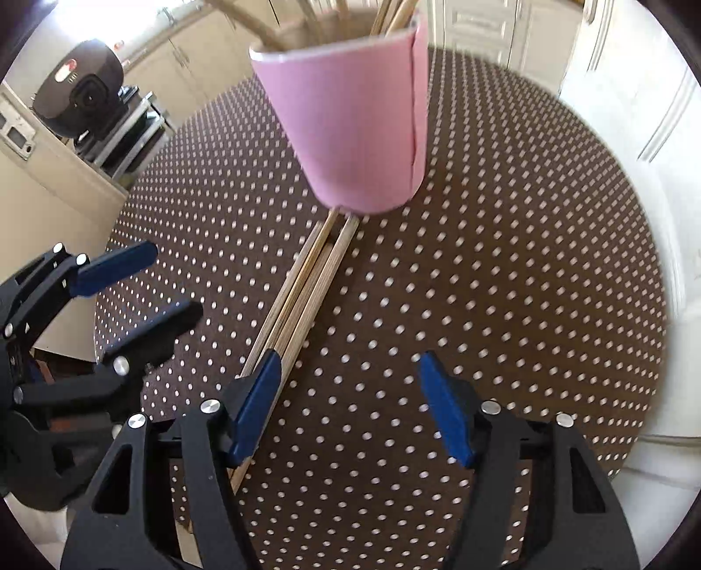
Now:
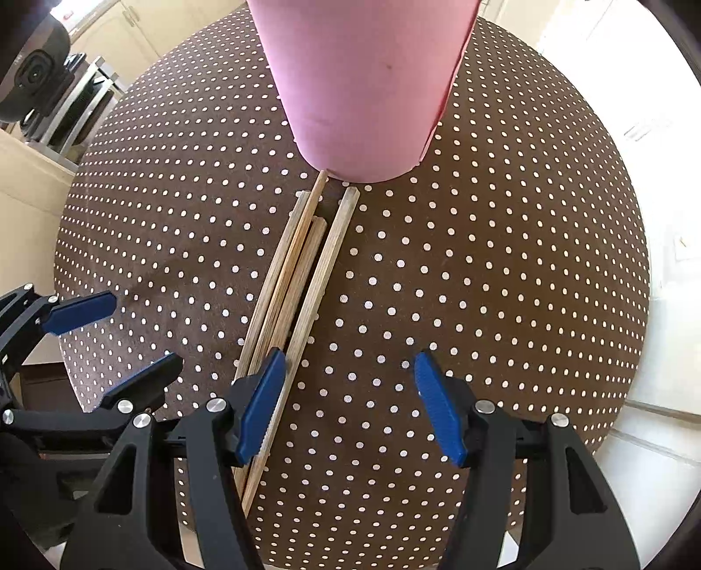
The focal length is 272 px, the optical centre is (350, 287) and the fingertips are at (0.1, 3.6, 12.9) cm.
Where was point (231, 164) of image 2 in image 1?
[258, 198]
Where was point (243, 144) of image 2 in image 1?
[269, 183]
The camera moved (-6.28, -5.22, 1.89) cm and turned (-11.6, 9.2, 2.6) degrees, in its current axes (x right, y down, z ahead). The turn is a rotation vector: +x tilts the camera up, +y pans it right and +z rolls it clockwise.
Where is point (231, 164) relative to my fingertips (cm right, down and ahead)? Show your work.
Same point in image 1: (258, 198)
Lens distortion: too large to triangulate
Depth ~ 12.1 cm
Right of the camera ~ -6.2 cm
Down from the camera ~ -6.4 cm
Offset = (right, down, depth) - fingertips = (-6.2, -6.4, 12.1) - (0.1, 3.6, 12.9) = (-6.3, -10.0, -0.8) cm
Would closing now pinch that exact spot? no
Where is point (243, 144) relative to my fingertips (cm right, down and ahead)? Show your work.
Same point in image 1: (269, 183)
Lens distortion: too large to triangulate
Depth ~ 12.2 cm
Right of the camera ~ -5.7 cm
Down from the camera ~ -7.6 cm
Offset = (right, down, depth) - fingertips = (-5.7, -7.6, 12.2) - (0.1, 3.6, 12.9) = (-5.8, -11.2, -0.7) cm
Would closing now pinch that exact spot? no
